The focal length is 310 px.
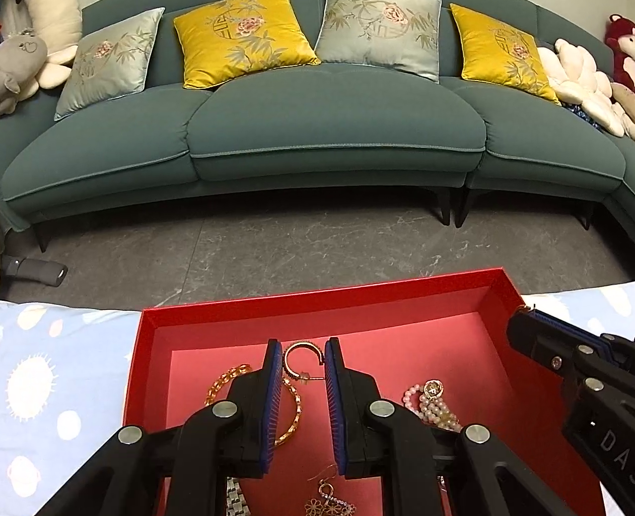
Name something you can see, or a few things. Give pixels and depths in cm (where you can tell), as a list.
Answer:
- orange bead bracelet (224, 380)
- red box (304, 302): 18.0 cm
- gold hoop earring (299, 358)
- pearl bracelet (430, 403)
- flower earring (327, 509): 12.8 cm
- teal sofa (304, 126): 61.2 cm

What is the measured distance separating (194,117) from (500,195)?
107.5 centimetres

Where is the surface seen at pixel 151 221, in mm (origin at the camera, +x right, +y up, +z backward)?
(-554, 128, -937)

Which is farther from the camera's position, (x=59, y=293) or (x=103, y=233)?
(x=103, y=233)

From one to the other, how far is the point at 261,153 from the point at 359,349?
53.0 centimetres

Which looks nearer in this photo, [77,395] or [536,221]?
[77,395]

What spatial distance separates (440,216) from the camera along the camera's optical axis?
0.938m

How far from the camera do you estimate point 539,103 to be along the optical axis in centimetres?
73.9

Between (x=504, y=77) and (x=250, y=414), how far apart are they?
119.3cm

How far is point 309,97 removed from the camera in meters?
0.649

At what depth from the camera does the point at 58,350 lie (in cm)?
18.7

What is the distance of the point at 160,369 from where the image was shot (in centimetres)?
17.0

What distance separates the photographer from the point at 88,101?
2.462 feet

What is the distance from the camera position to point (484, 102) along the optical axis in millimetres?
694

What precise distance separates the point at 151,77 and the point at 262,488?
118.3 cm

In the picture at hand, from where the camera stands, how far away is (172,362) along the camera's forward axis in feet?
0.618

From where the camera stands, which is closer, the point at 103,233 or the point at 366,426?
the point at 366,426

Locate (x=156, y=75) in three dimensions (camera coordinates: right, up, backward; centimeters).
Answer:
(-55.4, 65.0, -85.2)
